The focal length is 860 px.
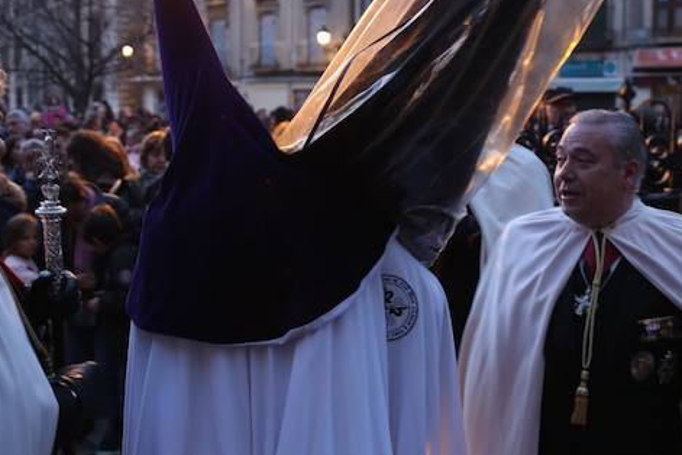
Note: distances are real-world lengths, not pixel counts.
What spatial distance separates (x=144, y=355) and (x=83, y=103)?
81.9 feet

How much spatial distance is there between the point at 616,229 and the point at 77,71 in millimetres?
24877

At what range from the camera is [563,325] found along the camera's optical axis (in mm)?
3096

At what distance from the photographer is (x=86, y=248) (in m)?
5.43

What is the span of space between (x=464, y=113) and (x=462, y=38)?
7.5 inches

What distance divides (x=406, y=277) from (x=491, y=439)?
1066 mm

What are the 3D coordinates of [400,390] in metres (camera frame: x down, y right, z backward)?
(0.43, 0.15, -2.35)

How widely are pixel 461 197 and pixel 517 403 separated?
1087 mm

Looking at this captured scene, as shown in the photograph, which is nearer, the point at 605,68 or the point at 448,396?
the point at 448,396

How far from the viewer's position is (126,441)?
2304 mm

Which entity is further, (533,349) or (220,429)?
(533,349)

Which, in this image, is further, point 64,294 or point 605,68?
point 605,68

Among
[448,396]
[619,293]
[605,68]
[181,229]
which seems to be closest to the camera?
[181,229]

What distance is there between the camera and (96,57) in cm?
2545

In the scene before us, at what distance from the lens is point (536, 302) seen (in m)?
3.12

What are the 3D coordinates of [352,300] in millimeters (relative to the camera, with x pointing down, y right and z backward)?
(179, 26, -2175)

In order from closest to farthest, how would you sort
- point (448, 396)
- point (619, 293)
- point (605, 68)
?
point (448, 396) → point (619, 293) → point (605, 68)

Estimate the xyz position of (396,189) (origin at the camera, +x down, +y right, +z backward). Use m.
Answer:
(-0.10, 0.14, -2.19)

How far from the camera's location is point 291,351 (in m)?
2.17

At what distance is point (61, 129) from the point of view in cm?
1058

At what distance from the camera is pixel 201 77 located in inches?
79.7

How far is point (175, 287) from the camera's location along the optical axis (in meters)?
2.09

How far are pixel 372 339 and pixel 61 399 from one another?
780 millimetres
